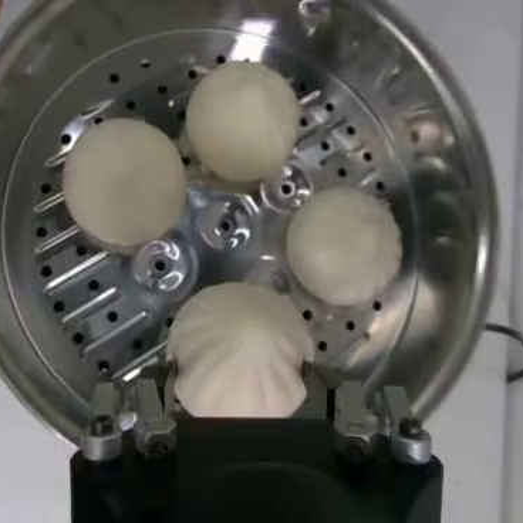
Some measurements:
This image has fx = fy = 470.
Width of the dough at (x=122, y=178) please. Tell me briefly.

The true width of the dough at (x=122, y=178) is 7.2 cm.

